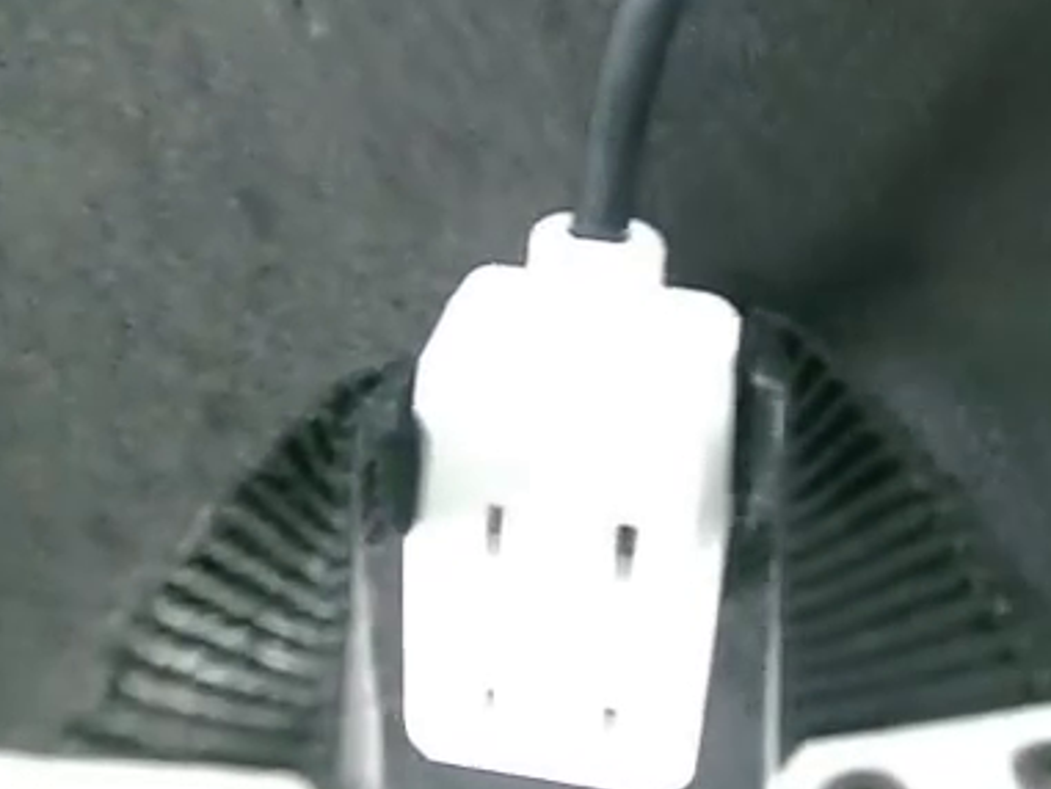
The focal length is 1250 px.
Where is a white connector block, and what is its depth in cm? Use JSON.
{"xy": [528, 354], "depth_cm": 11.9}
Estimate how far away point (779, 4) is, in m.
0.137
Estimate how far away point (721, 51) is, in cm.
13.9
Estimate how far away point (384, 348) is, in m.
0.156
